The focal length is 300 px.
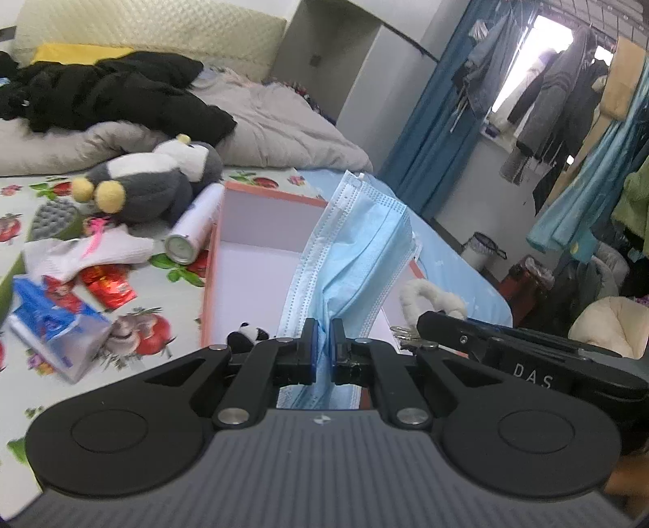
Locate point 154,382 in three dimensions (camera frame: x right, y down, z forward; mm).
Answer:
(-46, 34, 69)

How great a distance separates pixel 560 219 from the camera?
101.7 centimetres

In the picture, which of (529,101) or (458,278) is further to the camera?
(529,101)

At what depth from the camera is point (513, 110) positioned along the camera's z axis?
1.333 m

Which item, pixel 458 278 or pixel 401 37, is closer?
pixel 458 278

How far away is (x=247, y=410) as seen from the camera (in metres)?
0.060

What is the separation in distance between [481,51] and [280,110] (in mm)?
1060

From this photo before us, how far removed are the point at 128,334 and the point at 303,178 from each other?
66.4 centimetres

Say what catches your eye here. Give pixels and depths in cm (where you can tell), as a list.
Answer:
- blue face mask (357,252): 18.8 cm
- tissue pack (52,330)
- fruit-print bed sheet (162,284): 41.3 cm
- black jacket (106,97): 51.4 cm
- pink box (259,228): 53.5 cm
- white sock (84,255): 33.9 cm

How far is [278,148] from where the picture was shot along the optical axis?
0.851m

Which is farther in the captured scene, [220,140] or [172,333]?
[220,140]

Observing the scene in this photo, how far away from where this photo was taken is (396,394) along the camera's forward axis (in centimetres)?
6.7

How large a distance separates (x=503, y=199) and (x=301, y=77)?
1834 millimetres

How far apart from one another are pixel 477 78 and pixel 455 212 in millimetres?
1354

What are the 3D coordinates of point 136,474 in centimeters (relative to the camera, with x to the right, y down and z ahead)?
(-3.3, 3.8, 3.5)

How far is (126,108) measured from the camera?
52.9 cm

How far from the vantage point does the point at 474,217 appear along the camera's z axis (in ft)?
7.448

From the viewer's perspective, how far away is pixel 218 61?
1603 mm
